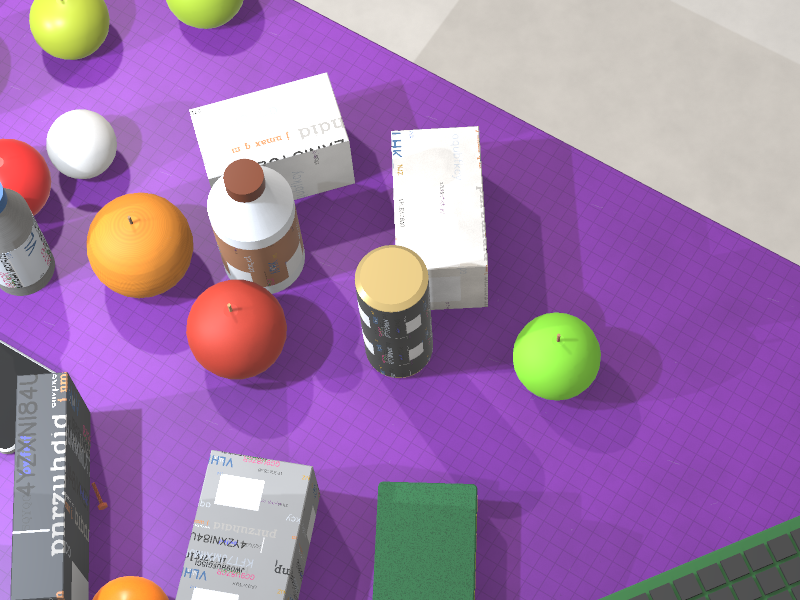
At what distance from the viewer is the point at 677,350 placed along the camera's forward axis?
1384mm

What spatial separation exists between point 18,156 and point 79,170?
5.1cm

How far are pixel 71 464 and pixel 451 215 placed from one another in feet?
1.114

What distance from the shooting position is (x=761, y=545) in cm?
129.9

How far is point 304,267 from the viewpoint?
56.20 inches

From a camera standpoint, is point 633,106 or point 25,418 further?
point 633,106

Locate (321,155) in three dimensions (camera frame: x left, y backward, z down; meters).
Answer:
(0.062, -1.401, -0.114)

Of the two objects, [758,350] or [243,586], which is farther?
[758,350]

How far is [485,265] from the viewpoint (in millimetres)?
1338

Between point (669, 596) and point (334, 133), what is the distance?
0.438 m

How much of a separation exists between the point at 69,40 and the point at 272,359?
0.336 meters

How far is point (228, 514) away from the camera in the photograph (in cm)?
127.5

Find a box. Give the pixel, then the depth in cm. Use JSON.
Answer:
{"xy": [443, 211], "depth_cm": 135.8}

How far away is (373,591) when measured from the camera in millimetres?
1278

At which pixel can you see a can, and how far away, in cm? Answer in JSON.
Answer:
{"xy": [395, 310], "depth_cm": 126.5}

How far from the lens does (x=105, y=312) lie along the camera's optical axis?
141.9 cm

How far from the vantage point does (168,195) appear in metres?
1.460

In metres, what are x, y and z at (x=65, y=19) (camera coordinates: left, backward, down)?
(0.276, -1.467, -0.231)

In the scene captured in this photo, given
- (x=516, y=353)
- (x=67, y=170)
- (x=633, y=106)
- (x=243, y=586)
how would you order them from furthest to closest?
(x=633, y=106), (x=67, y=170), (x=516, y=353), (x=243, y=586)
